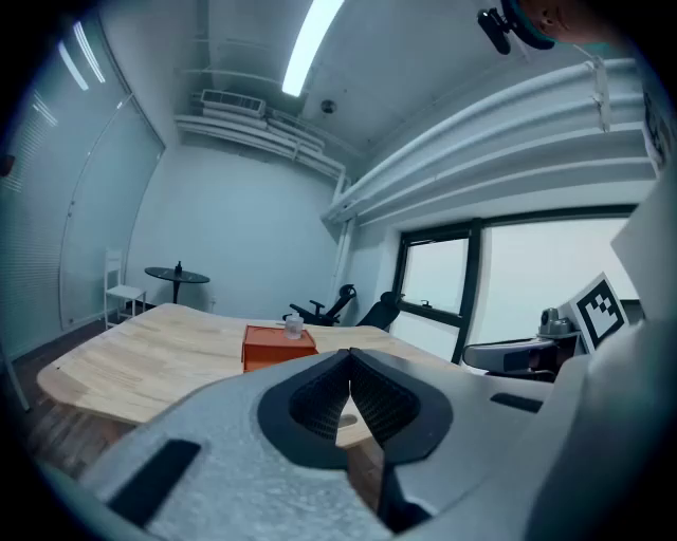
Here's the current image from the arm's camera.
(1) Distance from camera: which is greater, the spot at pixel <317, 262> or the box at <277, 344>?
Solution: The spot at pixel <317, 262>
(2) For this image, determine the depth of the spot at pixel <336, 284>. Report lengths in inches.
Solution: 88.2 inches
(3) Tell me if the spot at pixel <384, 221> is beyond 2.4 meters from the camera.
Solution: No
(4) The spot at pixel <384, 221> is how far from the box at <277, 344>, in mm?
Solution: 1838 millimeters
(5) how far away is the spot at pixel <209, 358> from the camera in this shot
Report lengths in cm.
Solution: 36.3 centimeters
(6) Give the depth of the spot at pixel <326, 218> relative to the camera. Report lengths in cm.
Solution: 256.4 centimeters
